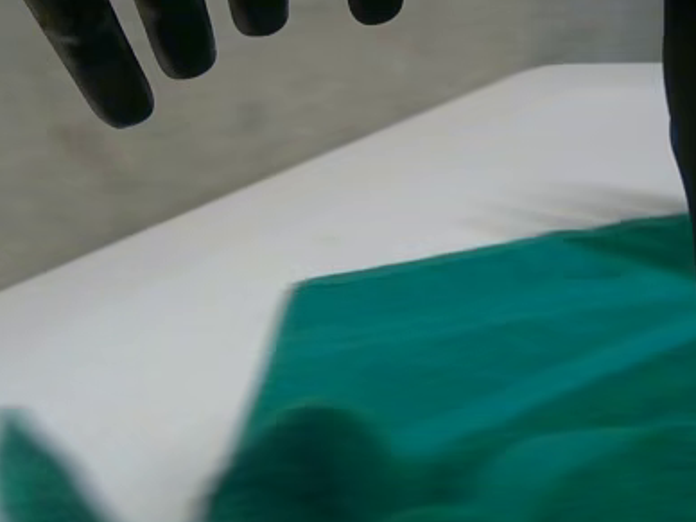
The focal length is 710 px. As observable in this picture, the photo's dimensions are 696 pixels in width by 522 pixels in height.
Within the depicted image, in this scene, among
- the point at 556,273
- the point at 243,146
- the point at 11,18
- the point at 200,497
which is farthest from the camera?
the point at 243,146

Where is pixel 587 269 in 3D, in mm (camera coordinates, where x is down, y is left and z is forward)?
(5, -138, 397)

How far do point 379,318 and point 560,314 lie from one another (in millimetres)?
105

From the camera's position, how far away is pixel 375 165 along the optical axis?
726mm

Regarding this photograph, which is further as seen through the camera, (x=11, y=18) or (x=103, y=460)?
(x=11, y=18)

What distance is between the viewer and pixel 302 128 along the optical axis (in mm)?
822

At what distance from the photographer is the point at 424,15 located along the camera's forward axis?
0.879 metres

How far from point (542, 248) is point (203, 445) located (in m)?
0.233

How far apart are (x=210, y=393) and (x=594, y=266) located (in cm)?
22.8

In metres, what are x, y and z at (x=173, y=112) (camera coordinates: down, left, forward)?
(-0.153, 0.179, 0.738)

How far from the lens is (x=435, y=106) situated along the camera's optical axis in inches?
36.16

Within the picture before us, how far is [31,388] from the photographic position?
46.4 cm

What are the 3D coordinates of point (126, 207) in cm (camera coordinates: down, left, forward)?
(-5.5, 22.5, 73.4)

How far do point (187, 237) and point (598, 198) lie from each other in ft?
1.245

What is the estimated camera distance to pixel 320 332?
41.6cm

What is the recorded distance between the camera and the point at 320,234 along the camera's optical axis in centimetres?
58.2

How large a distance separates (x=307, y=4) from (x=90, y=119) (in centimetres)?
27.0

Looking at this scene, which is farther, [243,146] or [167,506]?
[243,146]

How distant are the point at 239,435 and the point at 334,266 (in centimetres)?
18.8

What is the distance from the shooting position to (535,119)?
2.395 ft

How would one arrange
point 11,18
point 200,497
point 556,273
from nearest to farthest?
point 200,497
point 556,273
point 11,18

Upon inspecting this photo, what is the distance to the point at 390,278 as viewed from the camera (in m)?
0.456

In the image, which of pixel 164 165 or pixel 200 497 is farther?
pixel 164 165
